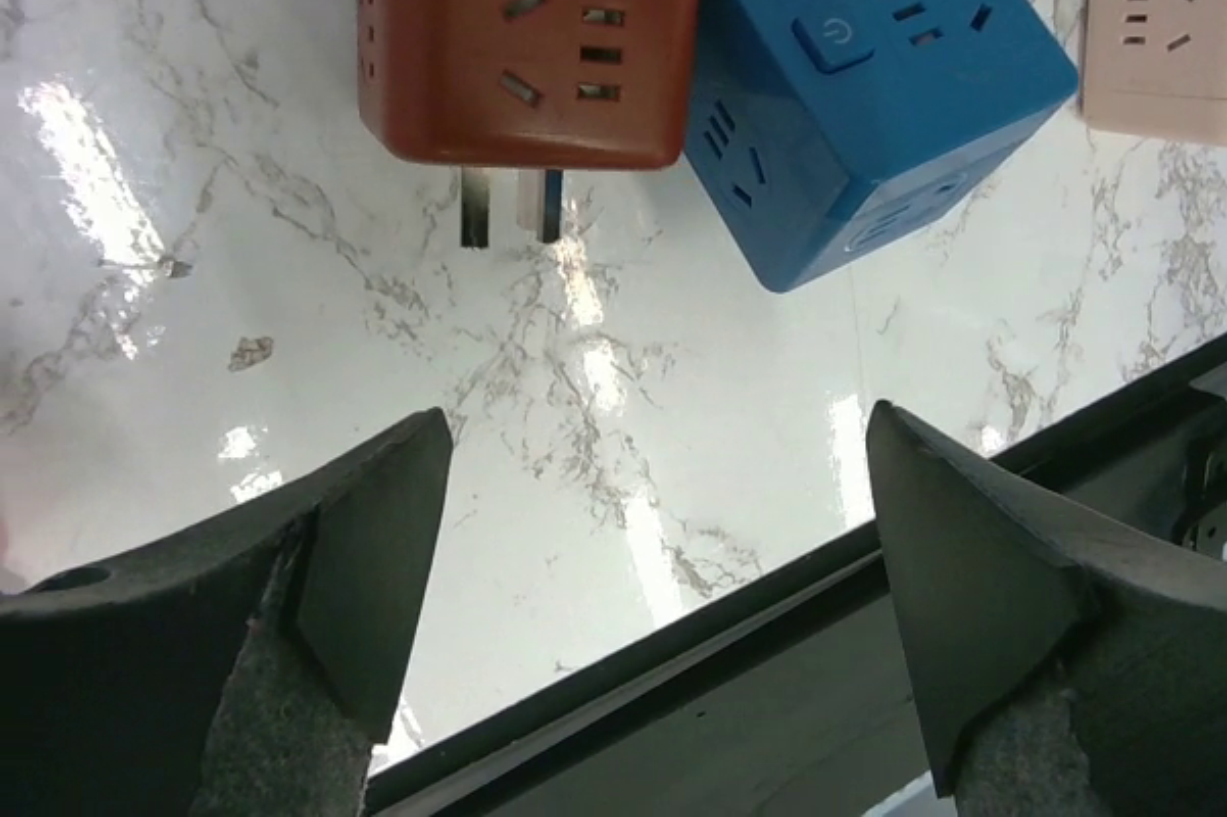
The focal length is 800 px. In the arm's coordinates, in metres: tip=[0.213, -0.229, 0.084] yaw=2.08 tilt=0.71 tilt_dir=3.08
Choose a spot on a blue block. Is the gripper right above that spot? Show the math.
Blue block: pixel (878, 62)
Where the gripper would land: (539, 324)
Gap right in the image ≈ 0.048 m
Gap up in the image ≈ 0.066 m
Image right, in the arm's axes = (cos(yaw), sin(yaw)) = (cos(2.08), sin(2.08)) = (-0.487, 0.873)
Image up, in the arm's axes = (-sin(yaw), cos(yaw)) = (-0.873, -0.487)
Move = gap right × image right + gap up × image up = 0.048 × (-0.487, 0.873) + 0.066 × (-0.873, -0.487) = (-0.081, 0.010) m
Target = tip + move = (0.213, -0.229) + (-0.081, 0.010) = (0.132, -0.219) m
Length of the move = √((-0.081)² + 0.010²) = 0.082 m
Lined up (within 0.02 m)? 0.082 ≥ 0.02, so no
